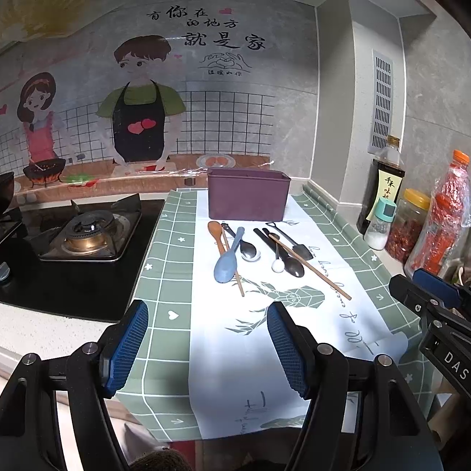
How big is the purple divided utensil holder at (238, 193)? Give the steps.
True span ≈ 18.1 cm
Edges: (208, 193), (287, 196)
Span in pixels = √((287 - 208)² + (196 - 193)²) = 79 px
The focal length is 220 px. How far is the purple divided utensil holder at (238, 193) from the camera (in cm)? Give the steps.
Distance from the camera = focal length · true span / span in pixels = 220 · 18.1 / 79 = 50.4 cm
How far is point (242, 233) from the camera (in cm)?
44.8
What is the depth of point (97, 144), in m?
0.591
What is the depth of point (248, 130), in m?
0.586
